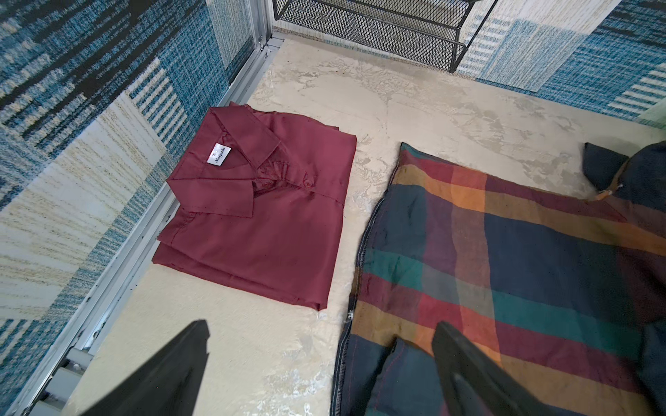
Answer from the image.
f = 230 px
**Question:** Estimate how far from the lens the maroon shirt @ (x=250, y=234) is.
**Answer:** 30.3 cm

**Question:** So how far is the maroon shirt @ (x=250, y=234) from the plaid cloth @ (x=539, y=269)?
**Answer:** 39.8 cm

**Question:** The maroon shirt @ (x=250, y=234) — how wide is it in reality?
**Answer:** 23.8 cm

